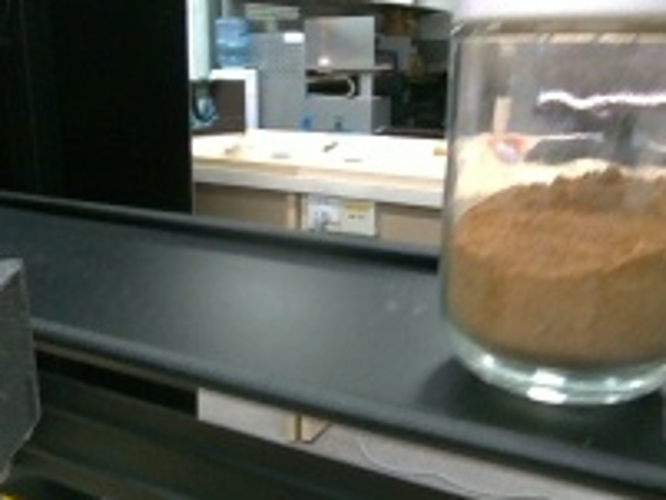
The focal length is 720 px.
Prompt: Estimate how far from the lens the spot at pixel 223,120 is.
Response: I'd say 6.8 feet.

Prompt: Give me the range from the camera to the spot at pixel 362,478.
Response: Depth: 0.8 feet.

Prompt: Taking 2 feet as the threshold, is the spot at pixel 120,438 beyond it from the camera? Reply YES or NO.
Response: NO

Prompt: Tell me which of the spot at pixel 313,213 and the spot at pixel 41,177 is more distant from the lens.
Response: My answer is the spot at pixel 313,213.

